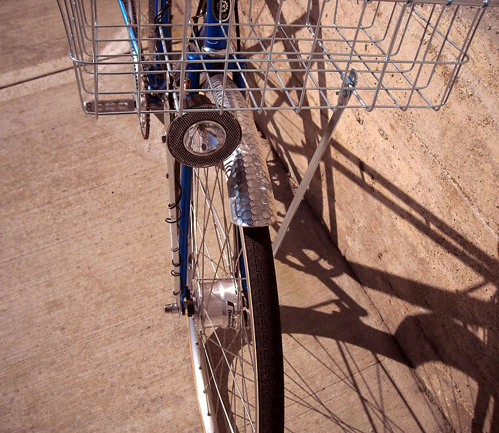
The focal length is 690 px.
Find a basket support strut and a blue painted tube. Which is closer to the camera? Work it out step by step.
Basket support strut: pixel (317, 159), depth: about 82.0 cm
Blue painted tube: pixel (184, 228), depth: about 107.7 cm
Depths: 82.0 < 107.7
Closer to the camera: basket support strut
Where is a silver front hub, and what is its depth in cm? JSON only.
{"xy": [220, 304], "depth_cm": 106.3}
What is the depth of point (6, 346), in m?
1.232
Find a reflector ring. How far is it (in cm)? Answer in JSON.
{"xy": [195, 118], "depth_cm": 75.2}
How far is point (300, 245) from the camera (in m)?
1.410
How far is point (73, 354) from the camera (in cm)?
122.6
